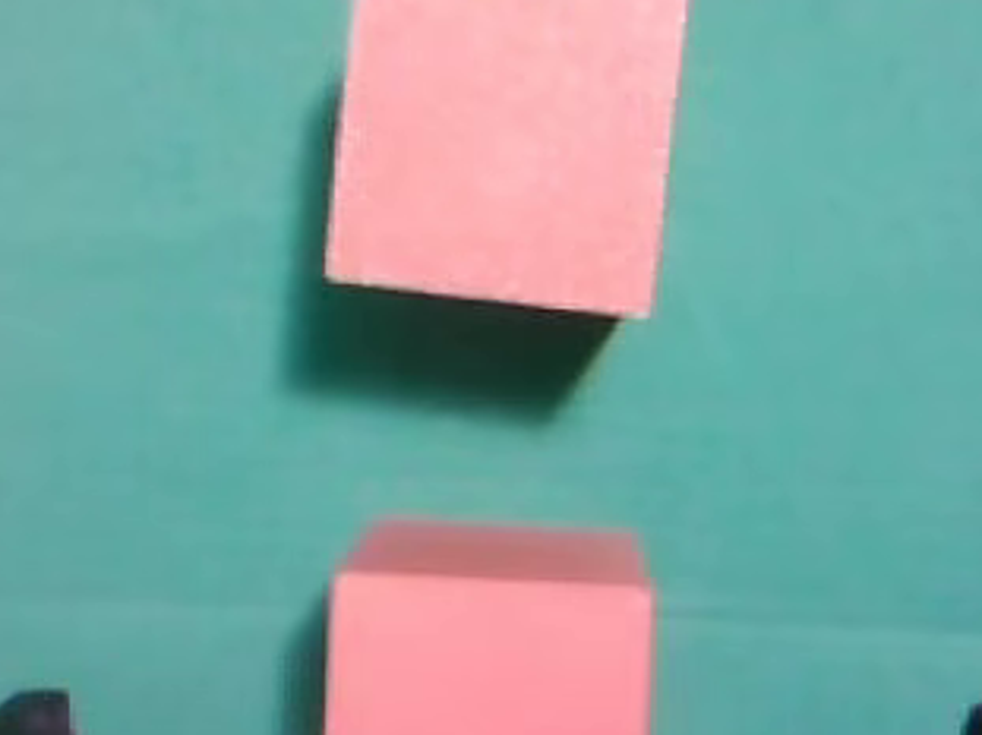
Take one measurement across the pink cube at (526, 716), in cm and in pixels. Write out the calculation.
Physical size ≈ 3.0 cm
Opposite edges: (324, 706), (649, 723)
Size in pixels = sqrt((649 - 324)^2 + (723 - 706)^2) = 325 px
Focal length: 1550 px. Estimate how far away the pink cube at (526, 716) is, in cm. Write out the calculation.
Depth = focal length * physical size / size in pixels = 1550 * 3.0 / 325 = 14.3 cm
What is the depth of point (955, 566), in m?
0.172
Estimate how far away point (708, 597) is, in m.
0.172
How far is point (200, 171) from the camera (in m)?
0.170
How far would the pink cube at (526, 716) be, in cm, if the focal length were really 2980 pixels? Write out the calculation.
Depth = focal length * physical size / size in pixels = 2980 * 3.0 / 325 = 27.5 cm
